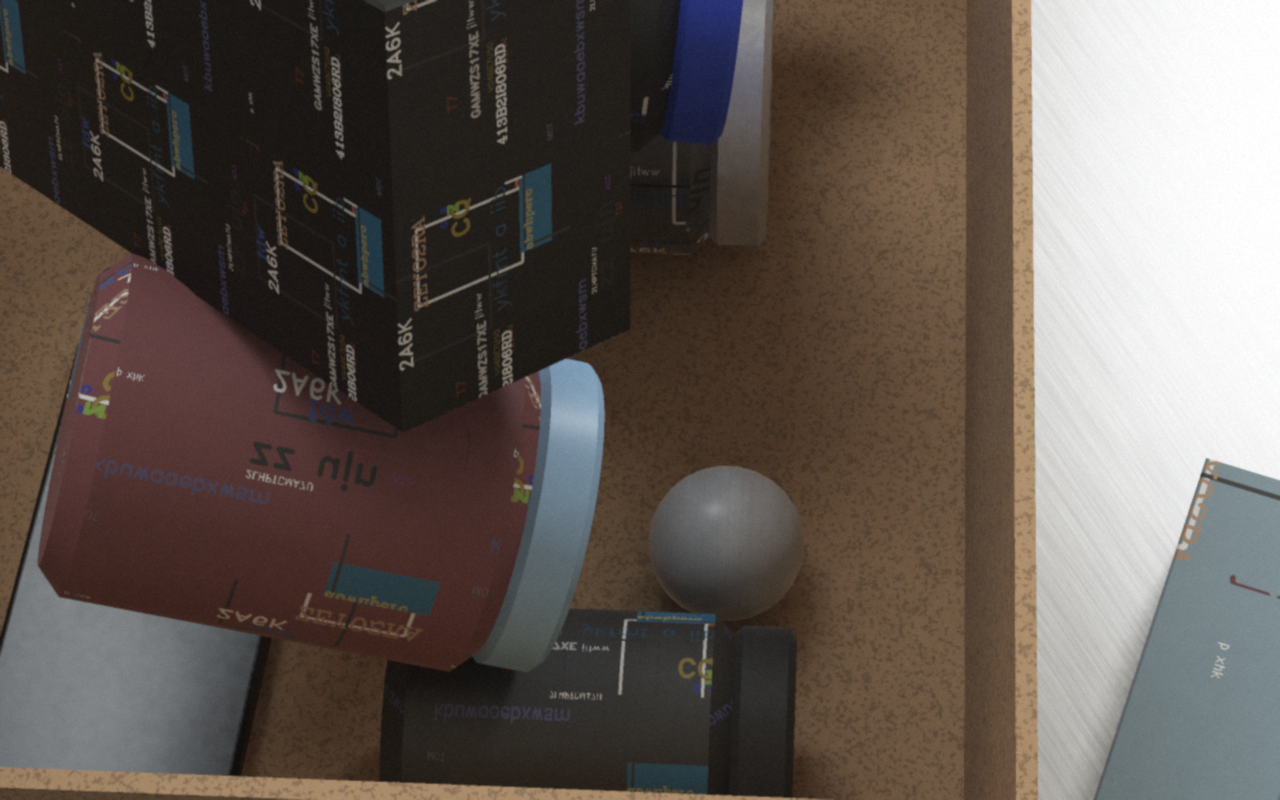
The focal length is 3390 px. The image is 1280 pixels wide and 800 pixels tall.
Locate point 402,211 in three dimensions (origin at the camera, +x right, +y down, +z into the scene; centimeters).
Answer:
(-4.7, -3.8, 67.8)

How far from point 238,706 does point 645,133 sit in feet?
0.593

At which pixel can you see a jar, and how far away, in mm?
(312, 492), 740 mm

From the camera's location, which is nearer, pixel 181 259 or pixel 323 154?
pixel 323 154

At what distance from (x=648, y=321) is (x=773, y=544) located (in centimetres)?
9.9

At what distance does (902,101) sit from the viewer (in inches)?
37.89

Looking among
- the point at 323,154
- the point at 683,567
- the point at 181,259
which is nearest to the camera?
the point at 323,154

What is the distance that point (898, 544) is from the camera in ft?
2.925

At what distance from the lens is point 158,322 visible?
2.431 ft

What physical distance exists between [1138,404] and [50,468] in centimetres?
29.2

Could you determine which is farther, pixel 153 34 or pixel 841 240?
pixel 841 240

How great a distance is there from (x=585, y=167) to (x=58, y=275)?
275mm

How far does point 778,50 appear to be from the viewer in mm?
972

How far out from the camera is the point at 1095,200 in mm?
948

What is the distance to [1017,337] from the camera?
28.67 inches

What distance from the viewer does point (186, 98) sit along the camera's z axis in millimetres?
723

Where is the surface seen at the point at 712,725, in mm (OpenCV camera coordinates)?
(17, 77, 797)

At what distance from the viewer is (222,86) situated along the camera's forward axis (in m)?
0.709
